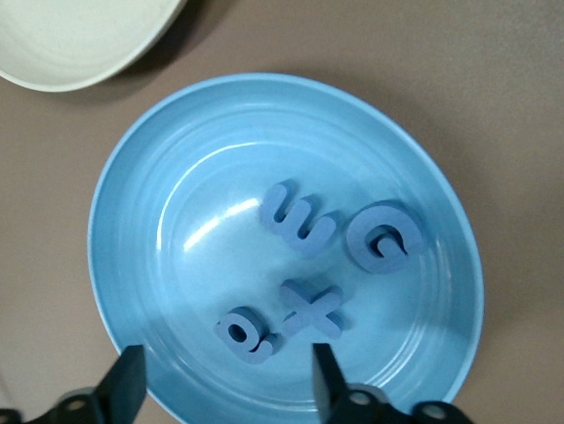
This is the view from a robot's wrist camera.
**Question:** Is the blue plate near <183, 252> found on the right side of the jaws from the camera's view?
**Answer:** nope

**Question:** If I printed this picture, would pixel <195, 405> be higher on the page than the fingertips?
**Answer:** nope

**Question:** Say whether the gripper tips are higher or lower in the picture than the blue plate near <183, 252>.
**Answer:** lower

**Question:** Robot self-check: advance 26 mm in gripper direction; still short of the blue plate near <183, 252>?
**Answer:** yep

